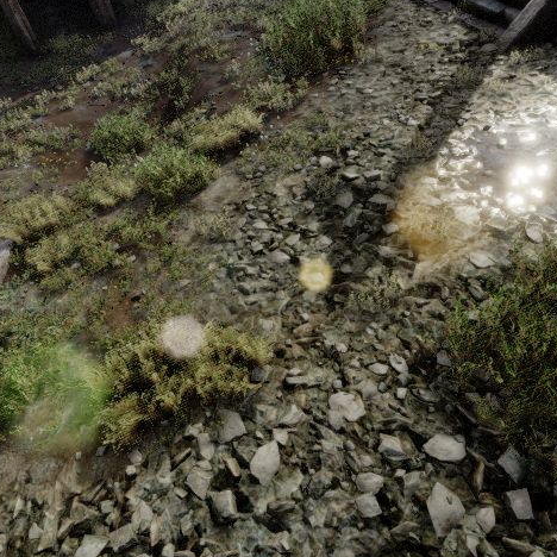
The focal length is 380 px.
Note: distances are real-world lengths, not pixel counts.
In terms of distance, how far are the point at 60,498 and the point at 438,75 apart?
7.00 meters

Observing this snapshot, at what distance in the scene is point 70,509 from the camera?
2704 millimetres

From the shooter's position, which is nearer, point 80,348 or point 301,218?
point 80,348

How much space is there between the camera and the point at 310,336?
3.38 meters

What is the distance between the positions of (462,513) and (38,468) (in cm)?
319

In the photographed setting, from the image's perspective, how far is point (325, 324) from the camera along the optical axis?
11.3ft

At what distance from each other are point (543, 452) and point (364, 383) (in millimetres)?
1197

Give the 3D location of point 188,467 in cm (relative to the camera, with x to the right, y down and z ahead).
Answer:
(-69, 145, 279)

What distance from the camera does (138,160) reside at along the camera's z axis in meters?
6.55

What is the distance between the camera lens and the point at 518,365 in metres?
2.79

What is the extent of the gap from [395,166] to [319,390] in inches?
119

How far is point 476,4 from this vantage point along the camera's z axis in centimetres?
691

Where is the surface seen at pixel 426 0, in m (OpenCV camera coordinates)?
(2.84, -5.35, 7.90)

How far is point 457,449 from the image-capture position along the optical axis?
2.59m

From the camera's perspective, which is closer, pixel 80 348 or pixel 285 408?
pixel 285 408

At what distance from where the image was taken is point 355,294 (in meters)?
3.60

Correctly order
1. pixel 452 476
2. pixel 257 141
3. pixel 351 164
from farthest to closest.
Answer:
1. pixel 257 141
2. pixel 351 164
3. pixel 452 476

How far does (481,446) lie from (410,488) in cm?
58

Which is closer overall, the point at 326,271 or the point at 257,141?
the point at 326,271

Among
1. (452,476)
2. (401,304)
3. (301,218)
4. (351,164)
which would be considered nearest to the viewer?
(452,476)

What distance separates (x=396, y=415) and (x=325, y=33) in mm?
6370

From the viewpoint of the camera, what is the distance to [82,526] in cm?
262

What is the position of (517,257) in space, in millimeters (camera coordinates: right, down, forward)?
(2054, -165, 3436)
